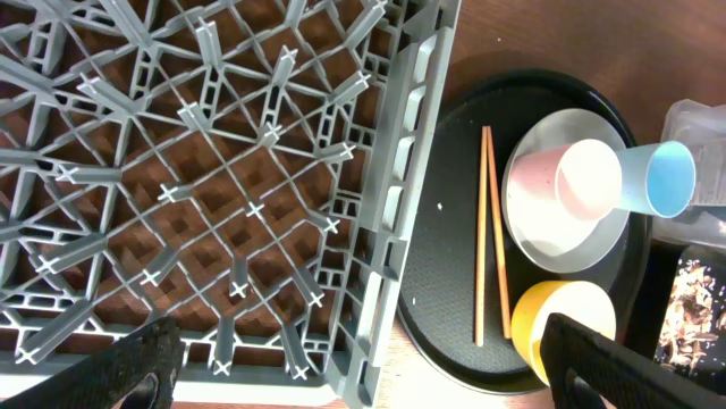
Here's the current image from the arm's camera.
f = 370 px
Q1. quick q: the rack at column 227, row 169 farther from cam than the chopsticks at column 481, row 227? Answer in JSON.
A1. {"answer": false}

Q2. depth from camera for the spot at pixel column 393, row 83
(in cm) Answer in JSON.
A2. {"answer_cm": 33.5}

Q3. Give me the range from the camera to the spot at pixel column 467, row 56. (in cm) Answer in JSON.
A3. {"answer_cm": 38.6}

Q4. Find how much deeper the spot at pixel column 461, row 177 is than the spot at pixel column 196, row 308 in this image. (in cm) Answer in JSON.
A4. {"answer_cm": 7.3}

